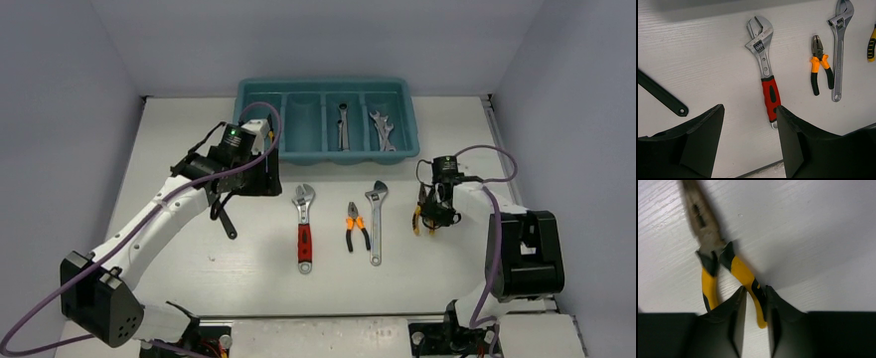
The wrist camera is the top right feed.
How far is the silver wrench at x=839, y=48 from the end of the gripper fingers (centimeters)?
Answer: roughly 31.0 centimeters
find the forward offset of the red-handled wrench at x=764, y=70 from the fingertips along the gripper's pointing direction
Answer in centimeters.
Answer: roughly 15.0 centimeters
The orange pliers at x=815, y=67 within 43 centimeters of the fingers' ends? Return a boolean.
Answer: true
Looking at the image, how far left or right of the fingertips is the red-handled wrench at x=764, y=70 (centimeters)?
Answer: right by 2.4 centimeters
